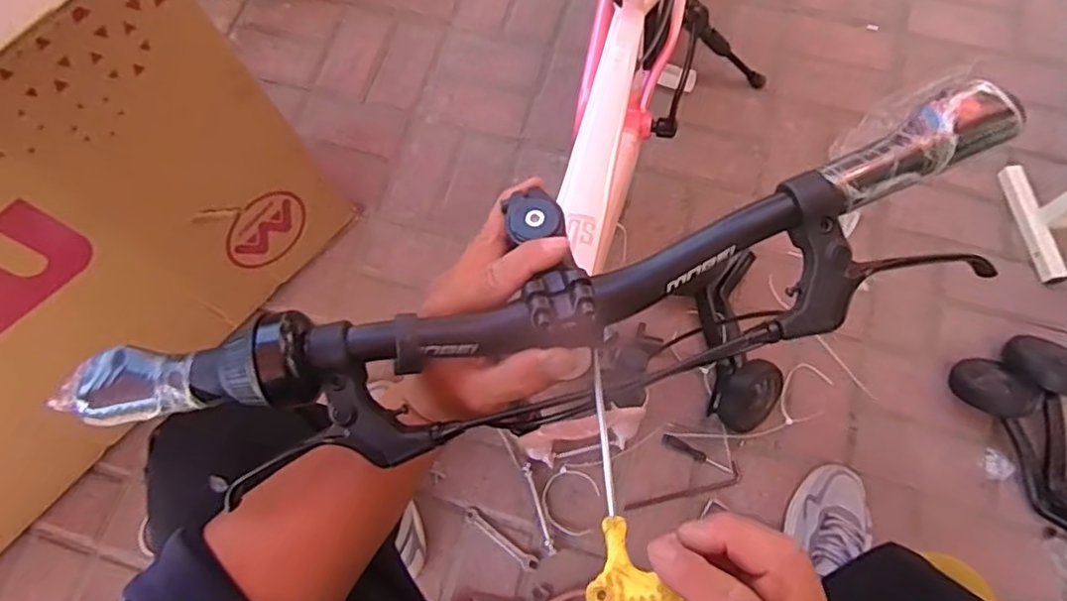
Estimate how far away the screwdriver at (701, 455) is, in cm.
89.8
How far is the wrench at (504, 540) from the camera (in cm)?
86.9
